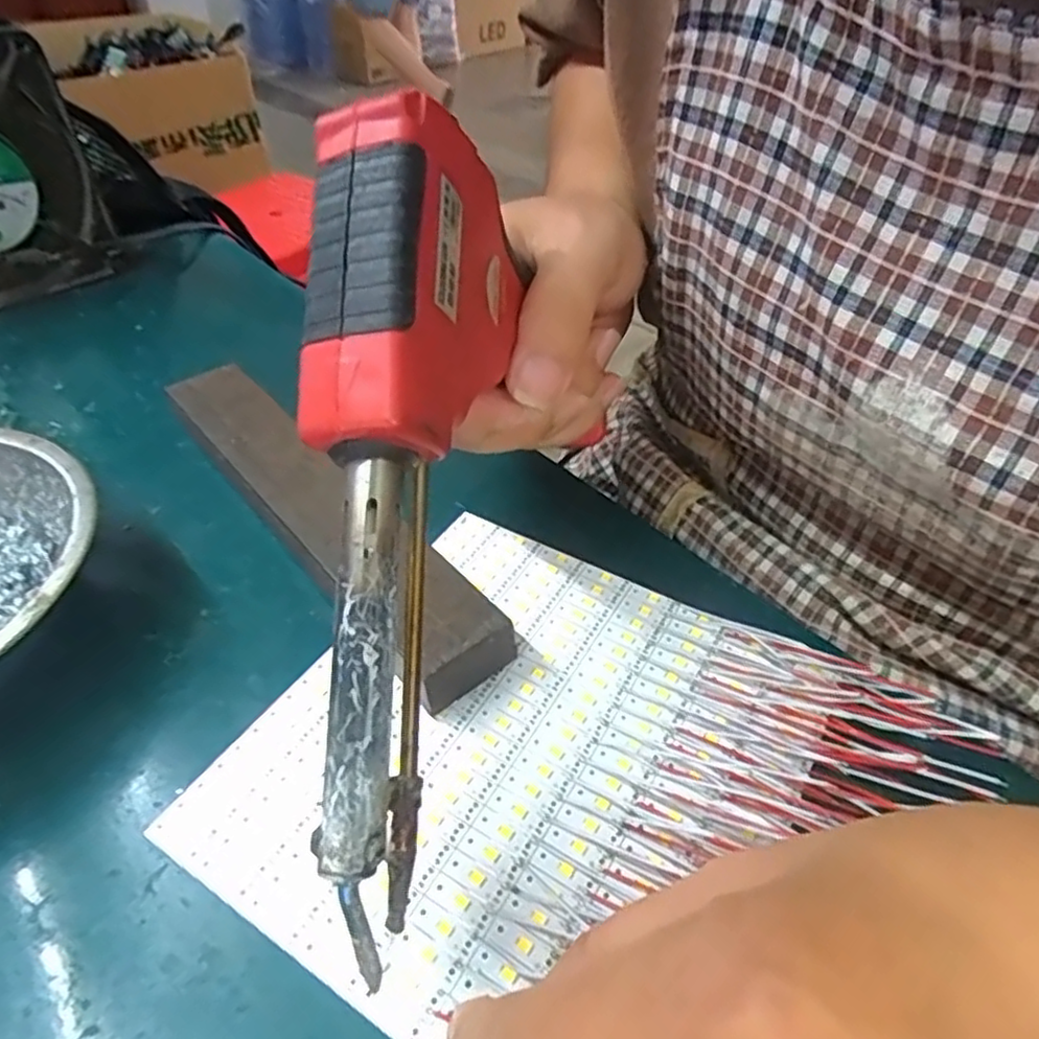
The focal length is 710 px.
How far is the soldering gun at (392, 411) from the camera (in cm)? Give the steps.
Endpoints: (432, 96), (369, 994)
Real size ~ 20.5 cm
Apparent size = sqrt((432 - 369)**2 + (994 - 96)**2) = 900 px
Distance from the camera = focal length * real size / apparent size = 710 * 20.5 / 900 = 16.2 cm
